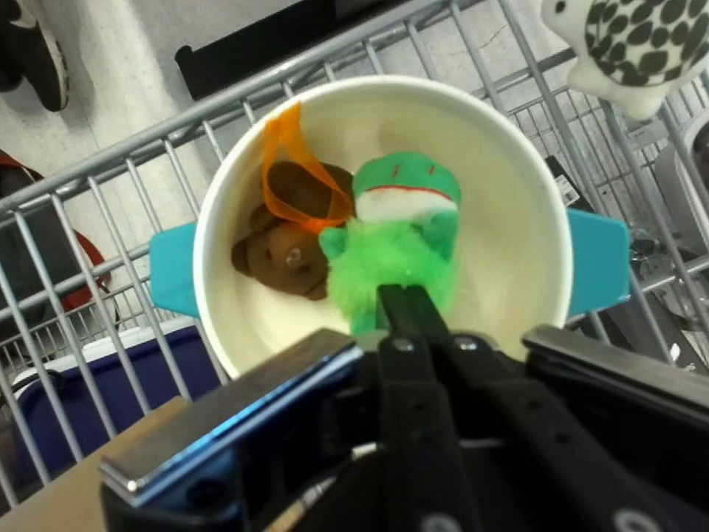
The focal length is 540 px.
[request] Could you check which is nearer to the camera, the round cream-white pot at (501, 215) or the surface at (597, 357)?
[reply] the surface at (597, 357)
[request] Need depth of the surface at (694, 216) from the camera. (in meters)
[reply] 0.672 m
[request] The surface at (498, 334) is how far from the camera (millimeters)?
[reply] 180 mm
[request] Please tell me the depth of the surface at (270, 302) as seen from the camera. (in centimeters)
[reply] 18.9 cm
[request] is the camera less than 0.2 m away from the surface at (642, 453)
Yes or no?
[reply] yes
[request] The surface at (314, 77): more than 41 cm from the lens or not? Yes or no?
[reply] no
